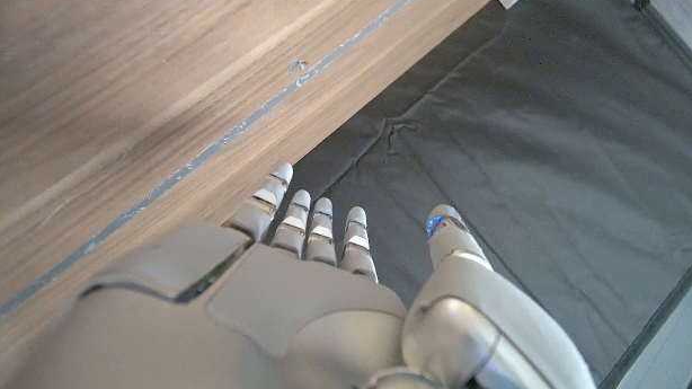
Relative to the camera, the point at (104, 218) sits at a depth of 21.0 cm.
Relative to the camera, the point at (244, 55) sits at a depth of 18.8 cm.
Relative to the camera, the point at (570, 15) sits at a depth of 67.7 cm.
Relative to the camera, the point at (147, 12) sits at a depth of 12.2 cm.
